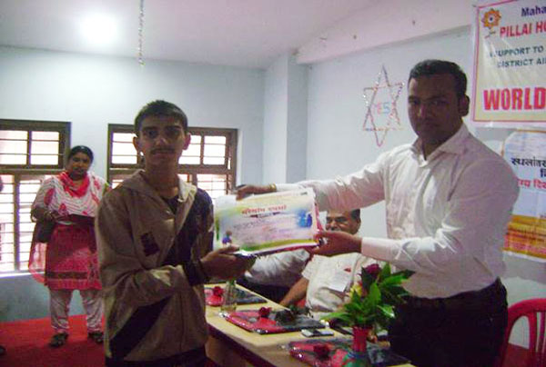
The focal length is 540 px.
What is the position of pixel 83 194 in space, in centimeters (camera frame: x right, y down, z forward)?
(-154, 9, 439)

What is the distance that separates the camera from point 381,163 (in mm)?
2336

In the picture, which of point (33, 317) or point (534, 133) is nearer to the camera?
point (534, 133)

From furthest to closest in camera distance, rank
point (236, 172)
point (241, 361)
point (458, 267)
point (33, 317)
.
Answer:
point (236, 172) > point (33, 317) > point (241, 361) > point (458, 267)

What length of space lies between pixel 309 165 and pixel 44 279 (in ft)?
8.32

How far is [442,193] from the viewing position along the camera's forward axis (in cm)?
200

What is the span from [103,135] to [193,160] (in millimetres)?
1017

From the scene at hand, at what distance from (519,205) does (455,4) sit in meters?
1.33

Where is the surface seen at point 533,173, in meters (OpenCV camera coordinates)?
(1.39, -0.05, 2.88)

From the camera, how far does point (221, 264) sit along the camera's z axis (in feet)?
5.89

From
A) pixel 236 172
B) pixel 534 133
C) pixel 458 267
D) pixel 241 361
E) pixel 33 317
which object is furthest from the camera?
pixel 236 172

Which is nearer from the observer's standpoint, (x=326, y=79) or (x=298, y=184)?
(x=298, y=184)

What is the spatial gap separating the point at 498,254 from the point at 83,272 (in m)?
3.30

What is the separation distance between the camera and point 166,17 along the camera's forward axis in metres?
4.31

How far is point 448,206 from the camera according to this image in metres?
1.98

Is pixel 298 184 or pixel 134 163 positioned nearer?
pixel 298 184

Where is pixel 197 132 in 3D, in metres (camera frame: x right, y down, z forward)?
(-0.80, -0.54, 5.65)

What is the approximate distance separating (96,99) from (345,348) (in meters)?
3.83

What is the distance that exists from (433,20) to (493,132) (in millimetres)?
913

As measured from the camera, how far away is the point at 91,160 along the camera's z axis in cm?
452

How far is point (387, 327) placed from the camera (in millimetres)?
1811

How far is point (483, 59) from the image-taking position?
3131 mm

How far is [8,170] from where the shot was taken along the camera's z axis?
16.0 feet
